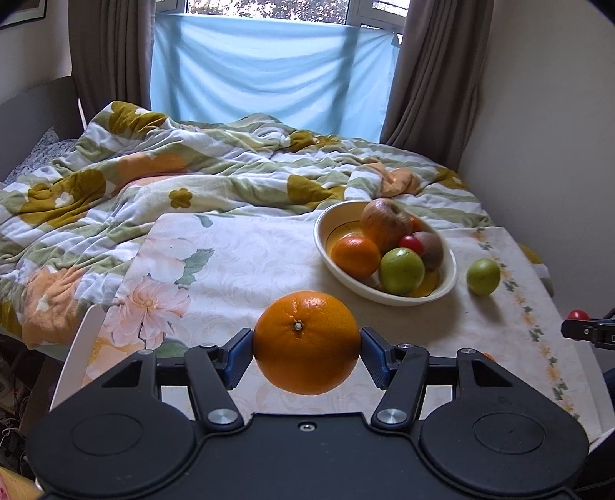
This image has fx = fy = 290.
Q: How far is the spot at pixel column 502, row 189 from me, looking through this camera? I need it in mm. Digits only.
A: 976
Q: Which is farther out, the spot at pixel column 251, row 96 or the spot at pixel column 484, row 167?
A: spot at pixel column 251, row 96
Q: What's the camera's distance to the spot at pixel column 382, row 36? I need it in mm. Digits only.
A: 1060
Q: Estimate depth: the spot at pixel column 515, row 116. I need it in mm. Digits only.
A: 822
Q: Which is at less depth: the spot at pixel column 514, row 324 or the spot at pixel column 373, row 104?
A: spot at pixel column 514, row 324
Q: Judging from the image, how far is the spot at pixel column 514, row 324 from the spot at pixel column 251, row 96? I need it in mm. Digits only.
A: 1470
